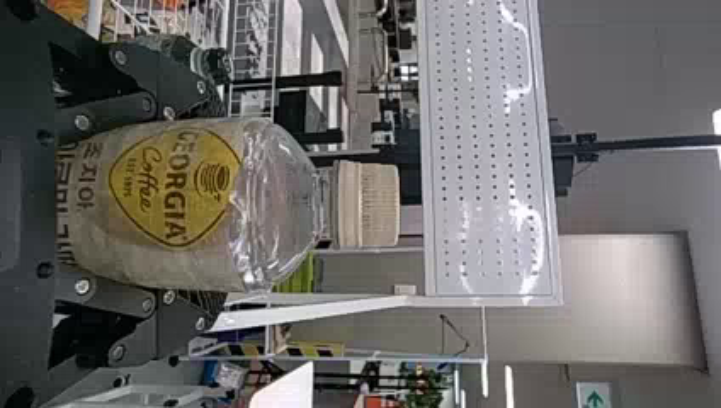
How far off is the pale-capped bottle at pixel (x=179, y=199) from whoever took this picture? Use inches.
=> ~3.9 in
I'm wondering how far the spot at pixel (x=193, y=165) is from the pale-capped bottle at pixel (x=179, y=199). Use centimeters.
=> ~1.0 cm
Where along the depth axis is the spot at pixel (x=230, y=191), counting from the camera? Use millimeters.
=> ~98 mm
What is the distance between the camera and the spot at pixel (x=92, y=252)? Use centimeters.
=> ~10.4 cm
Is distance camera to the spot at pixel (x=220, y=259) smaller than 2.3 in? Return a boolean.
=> false
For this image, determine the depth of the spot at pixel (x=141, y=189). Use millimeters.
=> ~99 mm
